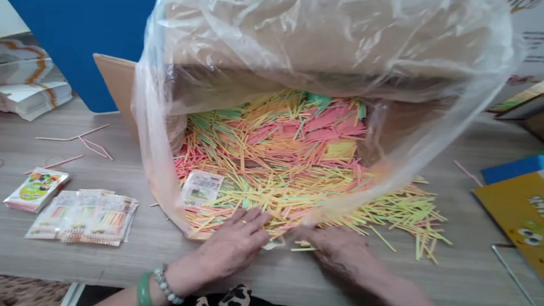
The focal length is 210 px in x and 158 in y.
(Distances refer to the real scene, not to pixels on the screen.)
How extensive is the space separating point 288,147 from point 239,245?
0.976 ft

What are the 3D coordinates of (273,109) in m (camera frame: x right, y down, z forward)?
(-0.001, -0.125, 0.485)

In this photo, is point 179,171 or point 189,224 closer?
point 189,224

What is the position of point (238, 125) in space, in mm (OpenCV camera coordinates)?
(-76, -83, 471)

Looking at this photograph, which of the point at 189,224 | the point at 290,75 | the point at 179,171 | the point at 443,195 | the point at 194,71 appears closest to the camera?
the point at 194,71

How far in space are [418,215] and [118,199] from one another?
59.1 centimetres

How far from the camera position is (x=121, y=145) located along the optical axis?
1.468 feet

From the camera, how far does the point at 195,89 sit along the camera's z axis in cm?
26.6

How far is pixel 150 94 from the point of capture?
0.246 meters

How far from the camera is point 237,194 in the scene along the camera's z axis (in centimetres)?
40.0

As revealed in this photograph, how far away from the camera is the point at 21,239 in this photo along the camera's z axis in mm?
250

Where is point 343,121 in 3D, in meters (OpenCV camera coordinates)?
(0.144, -0.089, 0.517)

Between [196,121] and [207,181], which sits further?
[196,121]

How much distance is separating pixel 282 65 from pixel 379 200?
41.2cm

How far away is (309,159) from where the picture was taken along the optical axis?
490 millimetres

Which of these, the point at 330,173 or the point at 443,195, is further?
the point at 443,195

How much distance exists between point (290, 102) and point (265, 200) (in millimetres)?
286

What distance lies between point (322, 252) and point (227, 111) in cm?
39.6

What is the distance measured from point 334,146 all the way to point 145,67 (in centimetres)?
41.5

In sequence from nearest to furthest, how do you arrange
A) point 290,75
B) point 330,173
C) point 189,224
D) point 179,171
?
point 290,75
point 189,224
point 179,171
point 330,173

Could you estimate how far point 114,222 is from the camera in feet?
0.986

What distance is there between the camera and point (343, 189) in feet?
1.520

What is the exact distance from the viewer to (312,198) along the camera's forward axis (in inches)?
16.58
